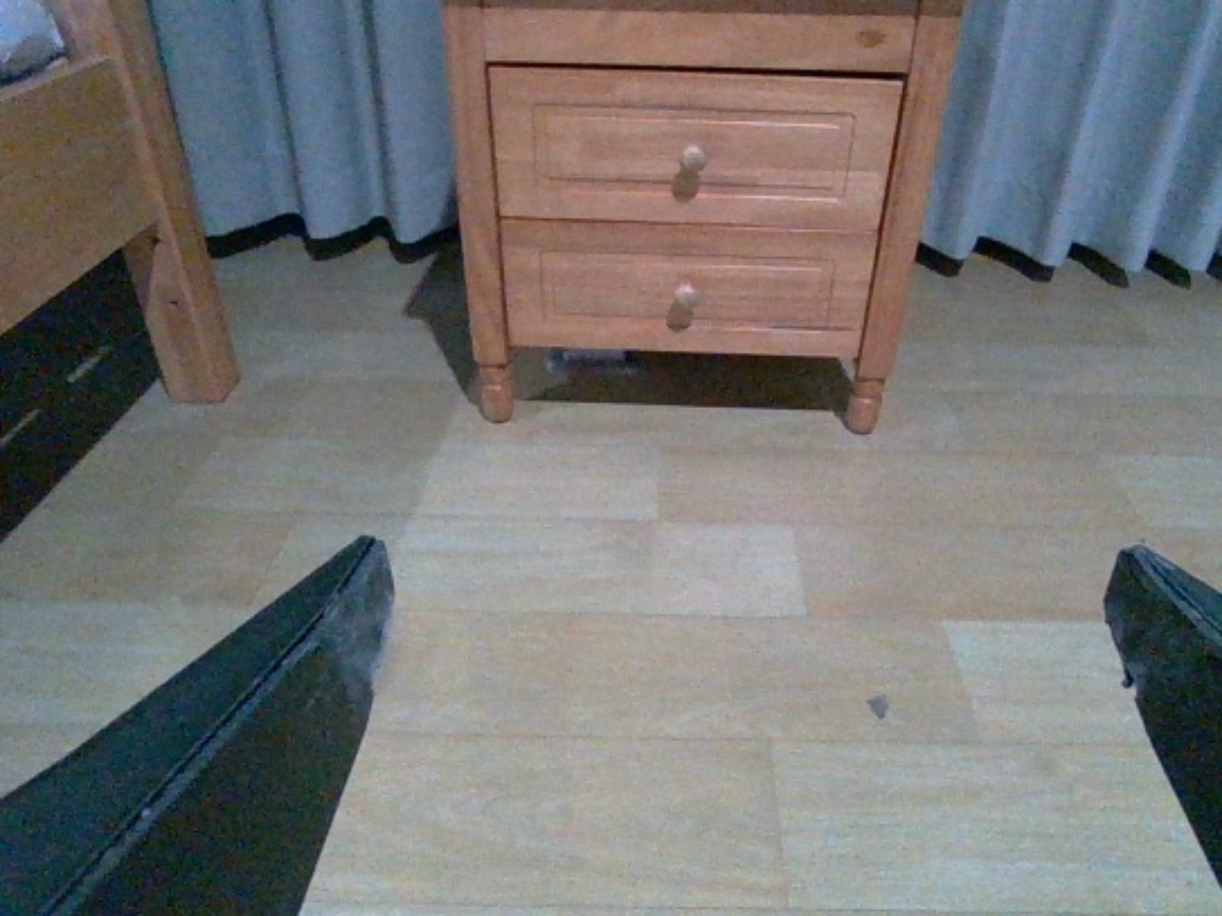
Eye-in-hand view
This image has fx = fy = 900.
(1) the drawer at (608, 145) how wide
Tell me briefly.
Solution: Measured across, the drawer at (608, 145) comes to 13.6 centimeters.
